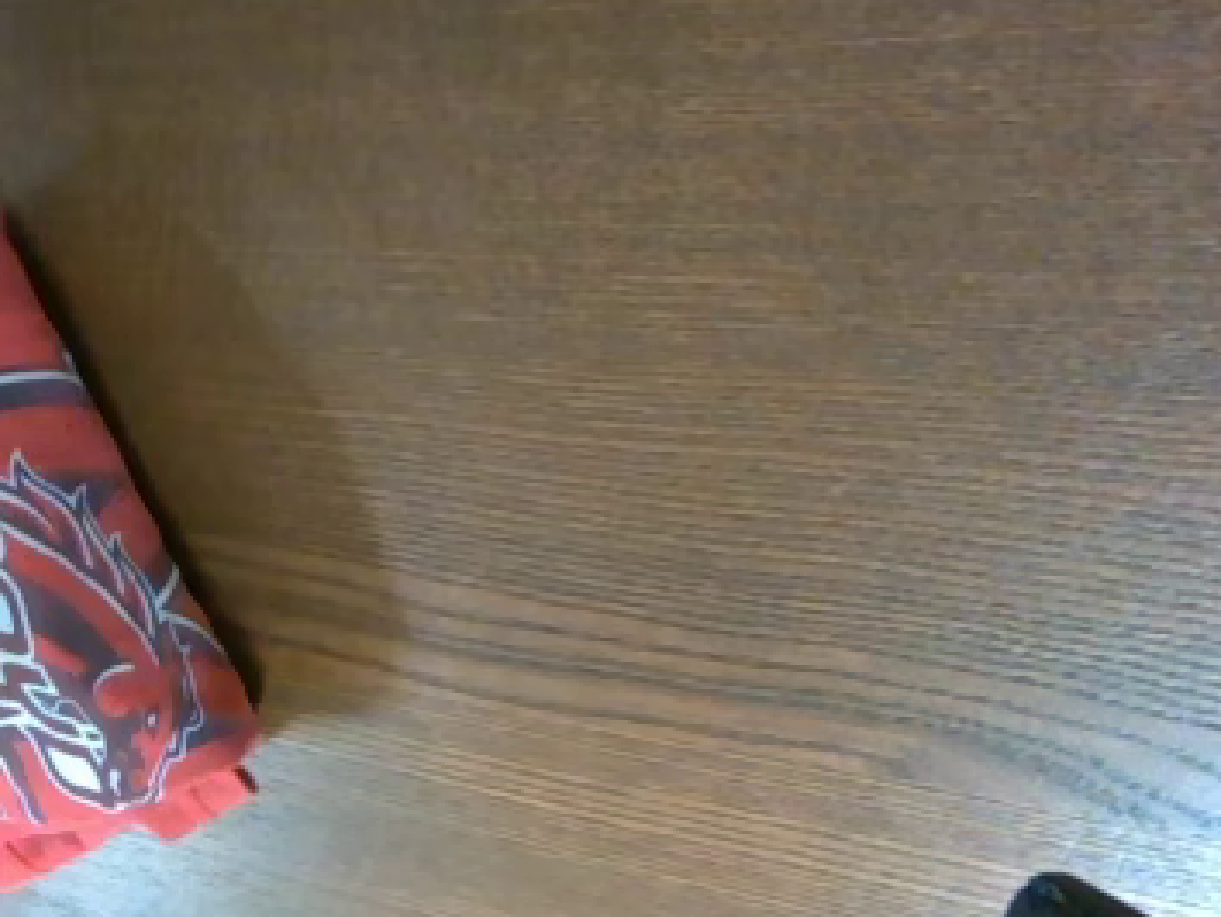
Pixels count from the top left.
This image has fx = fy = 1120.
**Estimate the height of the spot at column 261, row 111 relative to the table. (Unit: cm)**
about 0.0 centimetres

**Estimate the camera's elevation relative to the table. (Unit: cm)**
about 23.7 centimetres

